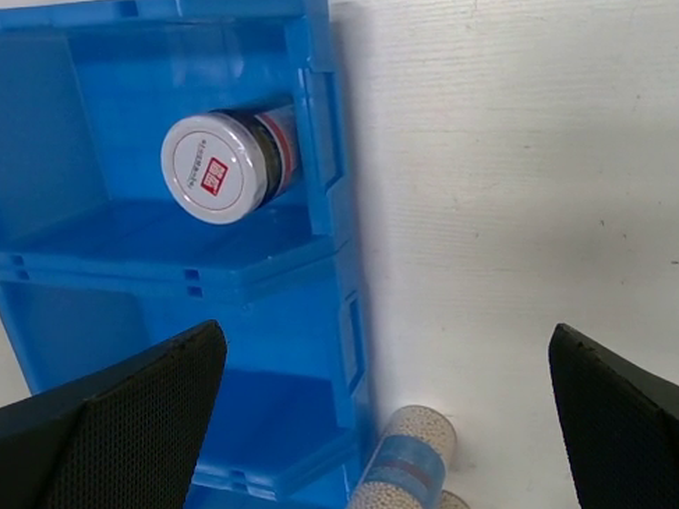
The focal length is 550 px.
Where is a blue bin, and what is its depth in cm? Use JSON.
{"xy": [99, 269], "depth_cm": 33.8}
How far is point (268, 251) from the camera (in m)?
0.330
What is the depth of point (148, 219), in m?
0.402
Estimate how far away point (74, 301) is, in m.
0.430
